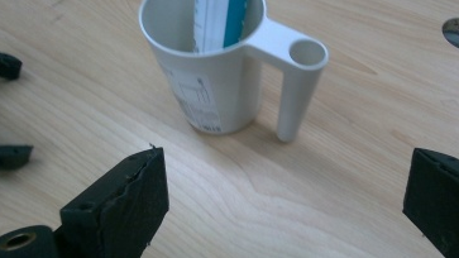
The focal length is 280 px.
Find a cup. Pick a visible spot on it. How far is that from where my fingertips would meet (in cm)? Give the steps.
Where the fingertips would meet: at (284, 157), depth ≈ 11.2 cm
Cup: at (213, 77), depth ≈ 15.8 cm
Forward = object depth - fingertip depth = 15.8 - 11.2 = 4.6 cm
Right of the fingertips ≈ -3.7 cm
Down from the fingertips ≈ -4.3 cm
Total distance = √(forward² + right² + down²) = √(4.6² + (-3.7)² + (-4.3)²) = 7.3 cm
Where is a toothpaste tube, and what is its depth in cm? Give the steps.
Pixel: (220, 5)
Edges: (195, 21), (243, 21)
Size in pixels = 243 - 195 = 48 px
Real size ≈ 3.1 cm
Distance from the camera = focal length × real size / size in pixels = 280 × 3.1 / 48 = 18.1 cm
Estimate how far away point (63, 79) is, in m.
0.26
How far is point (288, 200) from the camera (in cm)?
21.1
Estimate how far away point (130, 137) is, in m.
0.23
